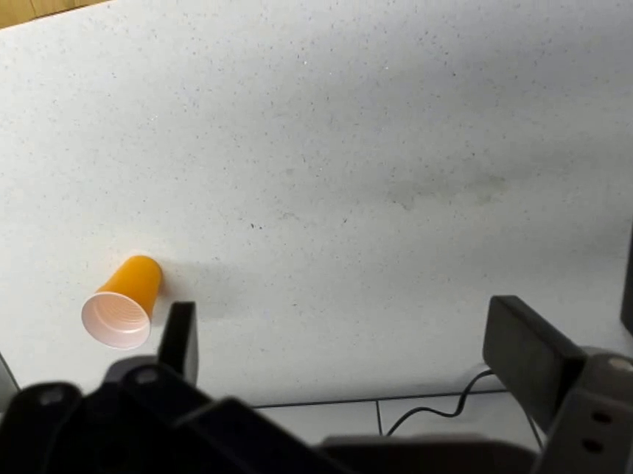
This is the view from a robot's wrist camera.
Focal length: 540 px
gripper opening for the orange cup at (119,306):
7.8 centimetres
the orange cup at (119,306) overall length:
12.0 centimetres
